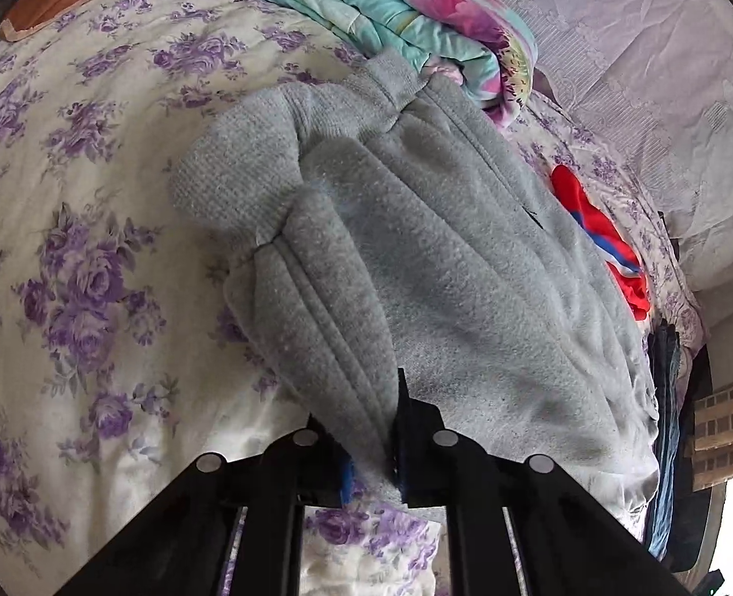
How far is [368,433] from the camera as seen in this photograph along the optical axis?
0.080 meters

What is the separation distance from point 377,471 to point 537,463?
0.044 metres

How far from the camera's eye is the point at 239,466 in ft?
0.223

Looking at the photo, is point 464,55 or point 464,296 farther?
point 464,55

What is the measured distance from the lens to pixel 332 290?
8.1 centimetres

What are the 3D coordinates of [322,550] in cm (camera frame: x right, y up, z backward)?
(-1.8, -9.7, -9.0)

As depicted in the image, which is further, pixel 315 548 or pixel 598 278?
pixel 598 278

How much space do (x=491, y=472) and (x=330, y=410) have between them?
0.044 meters

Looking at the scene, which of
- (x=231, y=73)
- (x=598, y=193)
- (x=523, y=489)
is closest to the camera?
(x=523, y=489)

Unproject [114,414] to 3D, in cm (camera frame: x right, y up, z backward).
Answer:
(-9.2, -4.2, -8.0)

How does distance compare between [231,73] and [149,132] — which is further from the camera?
[231,73]

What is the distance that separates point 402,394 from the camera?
0.279 feet

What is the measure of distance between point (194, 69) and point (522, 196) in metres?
0.265

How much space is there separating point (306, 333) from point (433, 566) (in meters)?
0.148

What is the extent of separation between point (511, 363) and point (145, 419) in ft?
0.495

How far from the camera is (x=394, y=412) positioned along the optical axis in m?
0.084

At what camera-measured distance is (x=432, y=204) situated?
136 mm

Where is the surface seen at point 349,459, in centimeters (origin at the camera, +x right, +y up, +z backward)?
(-0.5, -4.3, -7.6)

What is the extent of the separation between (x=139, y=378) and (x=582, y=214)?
45.6 cm

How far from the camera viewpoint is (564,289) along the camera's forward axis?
20.6 centimetres

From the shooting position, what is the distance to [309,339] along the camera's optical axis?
0.079 metres

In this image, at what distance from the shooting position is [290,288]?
0.080 meters

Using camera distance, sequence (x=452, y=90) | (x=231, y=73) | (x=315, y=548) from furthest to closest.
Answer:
1. (x=452, y=90)
2. (x=231, y=73)
3. (x=315, y=548)
